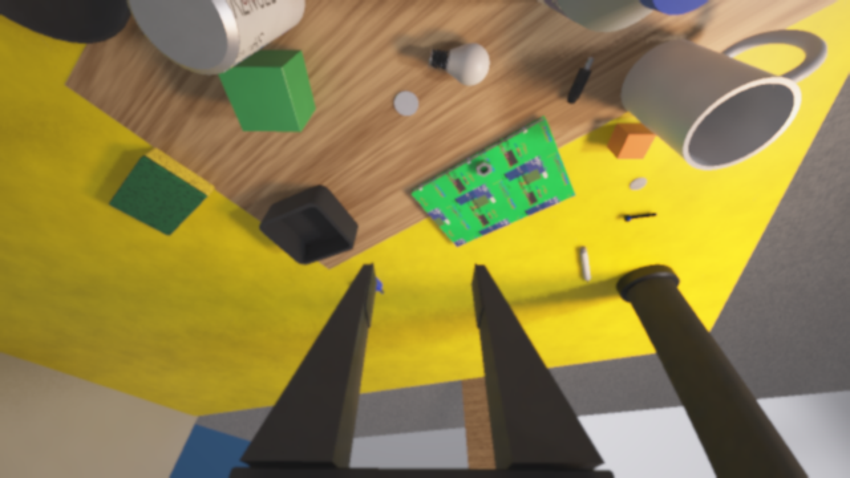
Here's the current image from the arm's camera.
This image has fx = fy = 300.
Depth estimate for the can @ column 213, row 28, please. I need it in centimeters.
approx. 16.0cm

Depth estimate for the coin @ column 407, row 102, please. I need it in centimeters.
approx. 31.5cm

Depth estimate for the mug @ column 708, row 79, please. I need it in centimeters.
approx. 22.3cm

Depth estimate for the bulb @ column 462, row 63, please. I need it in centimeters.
approx. 26.3cm

